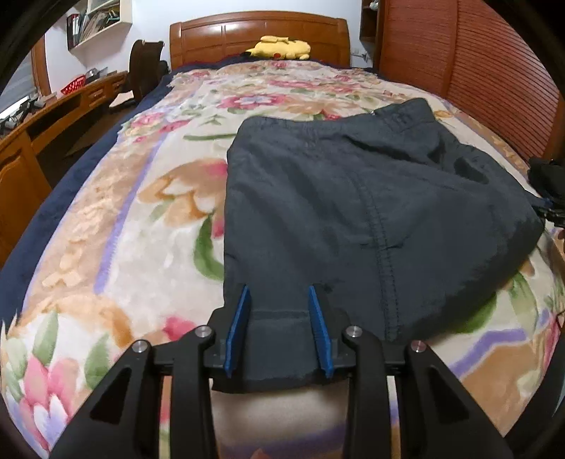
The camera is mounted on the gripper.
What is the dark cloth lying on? A bed with a floral cover
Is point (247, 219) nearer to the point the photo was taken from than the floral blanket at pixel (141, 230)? Yep
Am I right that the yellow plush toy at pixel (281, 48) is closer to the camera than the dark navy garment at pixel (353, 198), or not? Nope
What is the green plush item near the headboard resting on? It's yellow, not green, and it's on the bed.
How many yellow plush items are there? One
